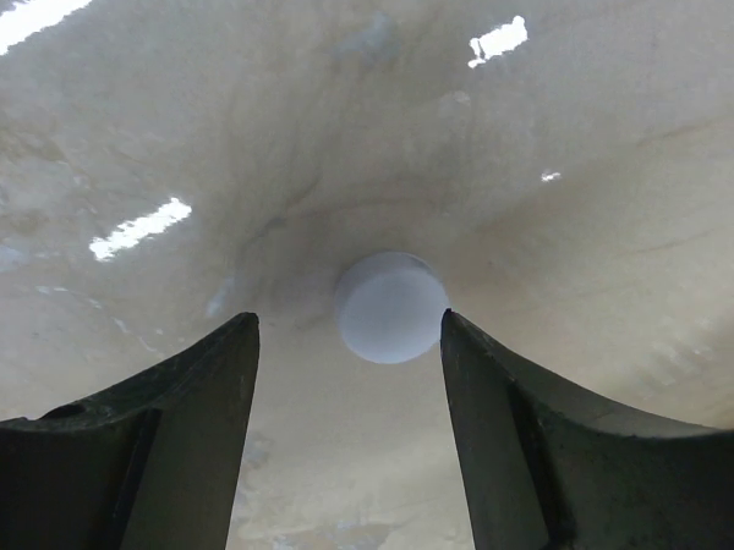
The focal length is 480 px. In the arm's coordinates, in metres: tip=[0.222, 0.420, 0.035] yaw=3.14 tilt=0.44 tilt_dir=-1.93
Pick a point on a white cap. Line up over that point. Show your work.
White cap: at (389, 298)
Spot straight below the gripper: (339, 292)
Gap right in the image ≈ 0.017 m
Gap up in the image ≈ -0.002 m
Image right, in the arm's axes = (cos(yaw), sin(yaw)) = (cos(3.14), sin(3.14)) = (-1.000, 0.002)
Image up, in the arm's axes = (-sin(yaw), cos(yaw)) = (-0.002, -1.000)
Move = gap right · image right + gap up · image up = 0.017 · (-1.000, 0.002) + (-0.002) · (-0.002, -1.000) = (-0.017, 0.002) m
New position = tip + move = (0.222, 0.420) + (-0.017, 0.002) = (0.205, 0.422) m
Length of the move = √((-0.017)² + 0.002²) = 0.017 m
Lined up before the move (within 0.02 m)? 0.017 < 0.02, so yes
